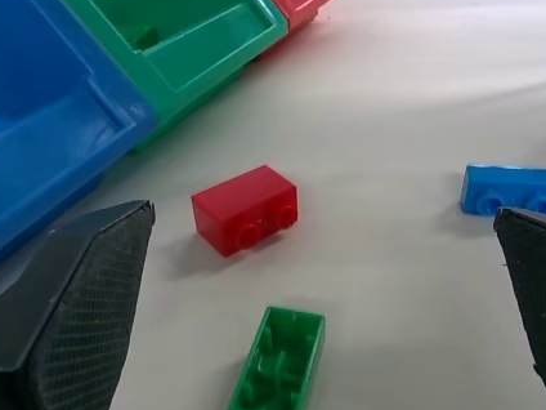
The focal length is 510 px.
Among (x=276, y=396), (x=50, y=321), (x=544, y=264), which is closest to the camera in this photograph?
(x=50, y=321)

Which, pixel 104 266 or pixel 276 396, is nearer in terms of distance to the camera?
pixel 104 266

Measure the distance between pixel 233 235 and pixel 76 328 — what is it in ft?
0.359

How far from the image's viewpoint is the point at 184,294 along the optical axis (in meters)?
0.165

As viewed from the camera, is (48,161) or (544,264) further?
(48,161)

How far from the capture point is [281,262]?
17.3cm

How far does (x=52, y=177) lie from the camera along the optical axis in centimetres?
16.7

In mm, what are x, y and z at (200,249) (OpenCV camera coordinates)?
(-26, 16, 183)

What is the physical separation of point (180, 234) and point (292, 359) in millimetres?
77

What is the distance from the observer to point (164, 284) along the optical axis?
16.9 cm

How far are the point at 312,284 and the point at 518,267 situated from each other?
79 mm

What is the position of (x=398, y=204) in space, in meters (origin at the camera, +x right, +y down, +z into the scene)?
(0.048, 0.000, 0.193)

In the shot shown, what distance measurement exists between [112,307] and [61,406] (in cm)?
1.9

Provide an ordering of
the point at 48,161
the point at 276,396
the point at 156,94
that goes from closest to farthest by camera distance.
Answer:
the point at 276,396
the point at 48,161
the point at 156,94

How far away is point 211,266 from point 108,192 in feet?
0.224

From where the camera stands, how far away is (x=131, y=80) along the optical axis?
198 millimetres

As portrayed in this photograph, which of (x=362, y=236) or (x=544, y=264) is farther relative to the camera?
(x=362, y=236)

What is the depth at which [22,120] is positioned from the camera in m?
0.171

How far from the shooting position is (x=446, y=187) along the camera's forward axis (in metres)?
0.200

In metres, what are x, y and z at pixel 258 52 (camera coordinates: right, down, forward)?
(-0.008, -0.082, 0.271)

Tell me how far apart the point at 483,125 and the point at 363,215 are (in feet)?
0.291

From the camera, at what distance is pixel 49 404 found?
61mm

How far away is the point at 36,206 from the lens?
0.161 m
